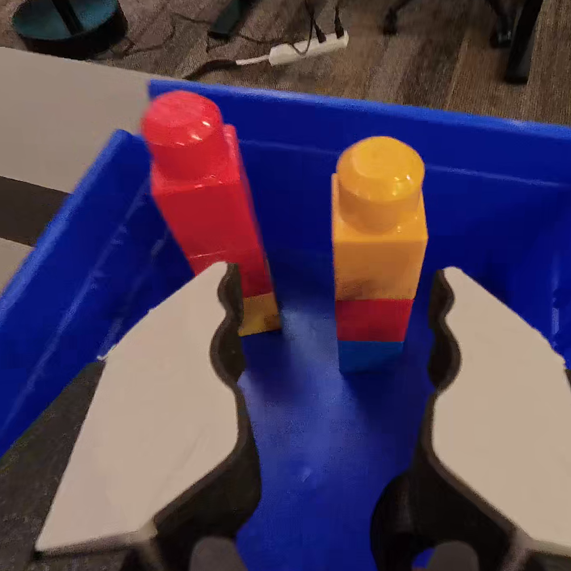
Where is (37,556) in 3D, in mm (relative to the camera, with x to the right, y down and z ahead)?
(-31, 35, 61)

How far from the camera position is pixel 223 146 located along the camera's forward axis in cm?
16.9

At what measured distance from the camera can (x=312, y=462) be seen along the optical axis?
0.723ft

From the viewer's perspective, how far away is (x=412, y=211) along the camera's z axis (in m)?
0.143

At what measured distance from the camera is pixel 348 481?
0.213m

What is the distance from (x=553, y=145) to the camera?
0.605ft

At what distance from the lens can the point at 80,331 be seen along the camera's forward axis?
0.198 m

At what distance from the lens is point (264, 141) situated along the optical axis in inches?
9.21

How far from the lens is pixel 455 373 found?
85 millimetres

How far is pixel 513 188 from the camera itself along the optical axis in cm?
20.7
